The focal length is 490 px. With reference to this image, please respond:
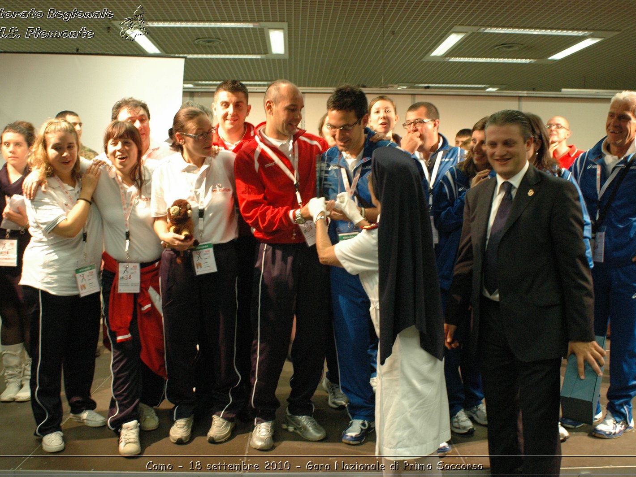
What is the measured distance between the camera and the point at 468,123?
483cm

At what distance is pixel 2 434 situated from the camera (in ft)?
9.15

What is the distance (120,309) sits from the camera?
2.65 m

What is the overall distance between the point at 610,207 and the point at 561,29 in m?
3.49

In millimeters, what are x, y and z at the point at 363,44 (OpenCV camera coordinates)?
(570, -2443, 6125)

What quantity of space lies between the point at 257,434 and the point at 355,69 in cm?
630

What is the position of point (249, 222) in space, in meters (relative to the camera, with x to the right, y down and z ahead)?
(-0.36, -0.08, 2.56)

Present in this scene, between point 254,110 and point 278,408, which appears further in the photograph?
point 254,110

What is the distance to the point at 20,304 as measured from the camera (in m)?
3.26

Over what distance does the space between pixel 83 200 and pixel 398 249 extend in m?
1.73

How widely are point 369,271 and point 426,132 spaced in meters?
1.59

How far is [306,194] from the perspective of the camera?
2670 millimetres

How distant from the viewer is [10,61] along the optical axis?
3.50 meters

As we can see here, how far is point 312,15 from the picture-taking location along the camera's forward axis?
488cm

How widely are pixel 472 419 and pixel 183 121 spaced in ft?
7.90

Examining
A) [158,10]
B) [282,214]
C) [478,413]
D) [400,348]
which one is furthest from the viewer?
[158,10]

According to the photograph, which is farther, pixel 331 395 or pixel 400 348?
pixel 331 395

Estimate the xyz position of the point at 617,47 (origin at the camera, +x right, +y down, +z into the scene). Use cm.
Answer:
(337, -215, 549)

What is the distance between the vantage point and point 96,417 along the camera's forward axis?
2865 mm

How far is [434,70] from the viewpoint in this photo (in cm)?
775

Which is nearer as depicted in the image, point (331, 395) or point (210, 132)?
point (210, 132)

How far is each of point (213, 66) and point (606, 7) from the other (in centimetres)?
460

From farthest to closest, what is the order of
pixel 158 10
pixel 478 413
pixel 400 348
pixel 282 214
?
pixel 158 10 > pixel 478 413 > pixel 282 214 > pixel 400 348
